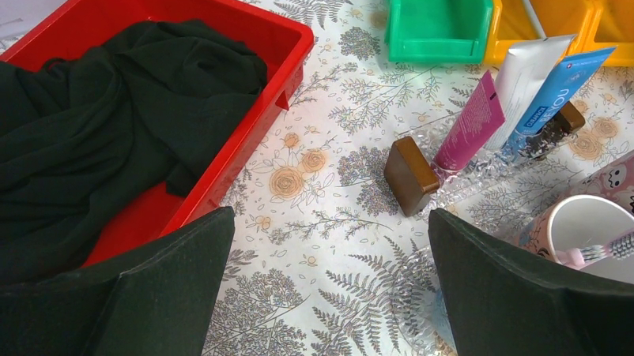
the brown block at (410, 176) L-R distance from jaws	3 inches right.
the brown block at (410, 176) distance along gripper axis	5 inches.
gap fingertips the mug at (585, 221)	10 inches.
